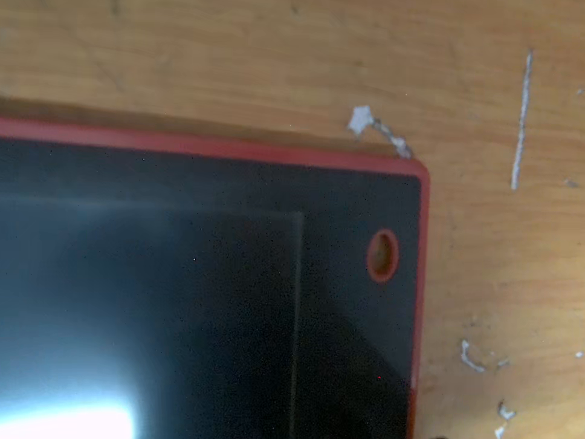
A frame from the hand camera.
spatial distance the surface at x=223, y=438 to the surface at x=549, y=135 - 10 cm.
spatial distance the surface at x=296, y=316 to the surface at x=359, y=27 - 6 cm.
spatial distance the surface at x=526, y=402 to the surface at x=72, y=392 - 10 cm.
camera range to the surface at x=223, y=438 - 8 cm.
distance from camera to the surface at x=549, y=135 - 9 cm.
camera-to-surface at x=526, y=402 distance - 9 cm.
